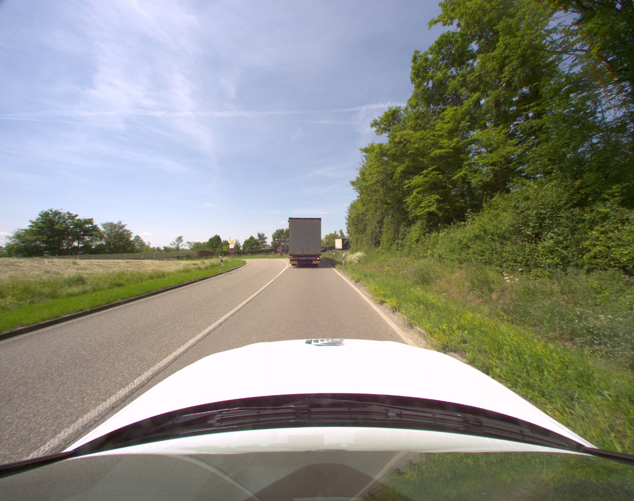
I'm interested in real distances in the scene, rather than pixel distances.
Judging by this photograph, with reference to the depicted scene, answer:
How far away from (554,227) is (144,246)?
70.6 meters

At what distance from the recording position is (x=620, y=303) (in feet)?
12.0

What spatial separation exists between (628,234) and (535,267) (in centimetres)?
186

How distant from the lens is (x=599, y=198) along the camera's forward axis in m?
5.69

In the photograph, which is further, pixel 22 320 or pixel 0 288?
pixel 0 288

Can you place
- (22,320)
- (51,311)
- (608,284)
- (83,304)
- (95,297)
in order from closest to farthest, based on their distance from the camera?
1. (608,284)
2. (22,320)
3. (51,311)
4. (83,304)
5. (95,297)

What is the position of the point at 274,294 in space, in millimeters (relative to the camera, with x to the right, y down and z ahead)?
(-1598, 1525, 8102)

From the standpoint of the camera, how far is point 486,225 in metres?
8.03

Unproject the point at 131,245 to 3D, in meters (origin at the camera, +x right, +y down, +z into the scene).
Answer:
(-44.54, -0.88, 55.54)

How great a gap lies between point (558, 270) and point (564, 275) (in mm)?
151

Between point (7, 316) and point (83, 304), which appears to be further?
point (83, 304)

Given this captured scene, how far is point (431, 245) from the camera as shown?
11547mm

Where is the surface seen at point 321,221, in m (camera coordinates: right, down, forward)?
(-0.02, -2.14, 18.61)

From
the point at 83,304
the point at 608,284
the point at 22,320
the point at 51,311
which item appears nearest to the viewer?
the point at 608,284

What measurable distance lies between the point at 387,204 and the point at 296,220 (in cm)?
740

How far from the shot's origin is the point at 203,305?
663 centimetres

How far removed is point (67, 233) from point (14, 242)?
21.5 ft

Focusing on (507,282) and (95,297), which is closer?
(507,282)

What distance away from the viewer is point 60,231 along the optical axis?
1730 inches

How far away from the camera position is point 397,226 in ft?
57.2

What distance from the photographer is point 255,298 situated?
7.45 meters

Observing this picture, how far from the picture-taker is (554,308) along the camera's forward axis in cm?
390

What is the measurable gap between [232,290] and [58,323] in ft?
15.2
